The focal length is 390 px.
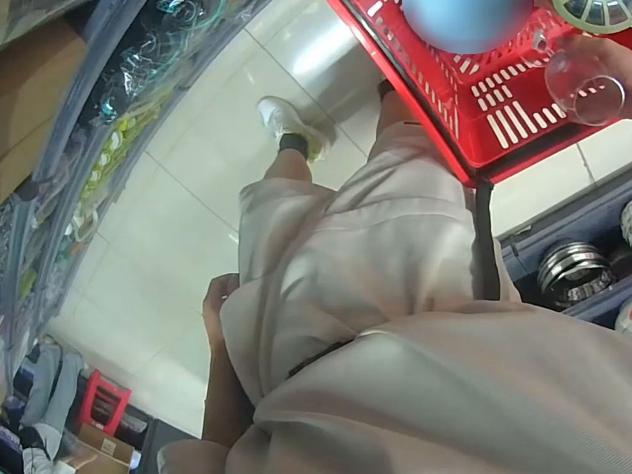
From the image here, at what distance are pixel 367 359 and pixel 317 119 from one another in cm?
100.8

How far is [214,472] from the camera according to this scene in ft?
0.929

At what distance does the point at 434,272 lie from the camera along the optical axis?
347 millimetres

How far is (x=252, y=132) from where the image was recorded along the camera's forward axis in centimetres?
126.8

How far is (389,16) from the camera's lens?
1.497 feet

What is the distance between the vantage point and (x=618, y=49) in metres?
0.271

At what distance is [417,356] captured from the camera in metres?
0.235

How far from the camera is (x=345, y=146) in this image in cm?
118.8

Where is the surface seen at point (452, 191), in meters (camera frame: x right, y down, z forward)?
(0.158, -0.055, 0.438)

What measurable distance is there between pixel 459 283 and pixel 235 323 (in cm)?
25.4

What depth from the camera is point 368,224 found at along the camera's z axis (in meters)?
0.414

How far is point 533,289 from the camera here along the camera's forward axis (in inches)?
44.04

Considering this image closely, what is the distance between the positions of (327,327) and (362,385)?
0.312 ft

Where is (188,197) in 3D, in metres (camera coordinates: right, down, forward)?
(-0.521, -0.156, 1.510)

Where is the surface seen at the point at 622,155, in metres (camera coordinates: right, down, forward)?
(1.033, -0.302, 1.024)
